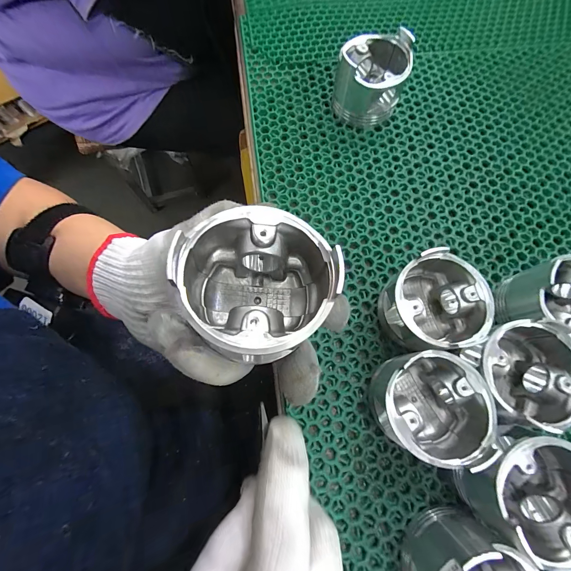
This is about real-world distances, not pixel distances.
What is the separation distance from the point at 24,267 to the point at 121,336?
0.134 meters

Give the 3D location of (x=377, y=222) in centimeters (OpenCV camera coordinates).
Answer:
(9.1, -6.2, 28.2)

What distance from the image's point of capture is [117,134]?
610 millimetres

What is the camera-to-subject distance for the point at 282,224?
139mm

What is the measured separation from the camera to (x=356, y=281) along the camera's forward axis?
0.870 ft

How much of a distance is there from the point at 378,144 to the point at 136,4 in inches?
18.60

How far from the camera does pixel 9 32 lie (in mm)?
431

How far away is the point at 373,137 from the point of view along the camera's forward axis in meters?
0.309

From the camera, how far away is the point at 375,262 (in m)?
0.269

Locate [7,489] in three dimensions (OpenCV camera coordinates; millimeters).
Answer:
(-131, 96, 134)

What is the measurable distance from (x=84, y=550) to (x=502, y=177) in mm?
447

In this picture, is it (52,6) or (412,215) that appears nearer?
(412,215)

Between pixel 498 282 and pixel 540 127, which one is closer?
pixel 498 282

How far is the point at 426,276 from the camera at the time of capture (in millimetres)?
246

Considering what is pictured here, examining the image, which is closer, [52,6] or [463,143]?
[463,143]

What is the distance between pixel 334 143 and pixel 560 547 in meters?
0.354

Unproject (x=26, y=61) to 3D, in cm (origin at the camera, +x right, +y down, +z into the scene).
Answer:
(-43.0, -37.1, 47.3)

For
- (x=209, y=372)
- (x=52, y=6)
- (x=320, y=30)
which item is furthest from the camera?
(x=52, y=6)

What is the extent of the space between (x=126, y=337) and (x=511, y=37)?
1.956ft

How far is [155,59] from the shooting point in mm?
498

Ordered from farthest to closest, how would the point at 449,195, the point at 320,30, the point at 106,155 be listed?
the point at 106,155 → the point at 320,30 → the point at 449,195

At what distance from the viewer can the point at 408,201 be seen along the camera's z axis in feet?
0.943

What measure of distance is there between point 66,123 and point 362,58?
607 mm
